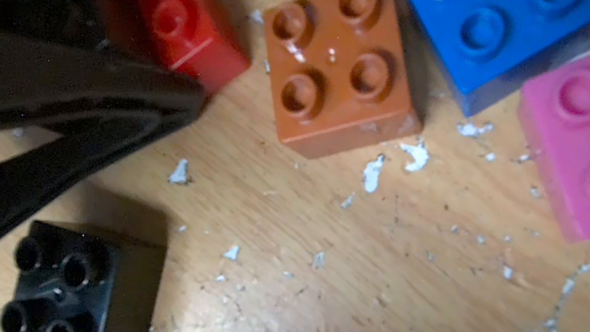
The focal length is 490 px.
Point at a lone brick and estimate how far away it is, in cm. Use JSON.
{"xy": [83, 298], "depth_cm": 12.5}
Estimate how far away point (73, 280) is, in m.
0.122
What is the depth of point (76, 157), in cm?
11.7
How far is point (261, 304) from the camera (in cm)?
13.0
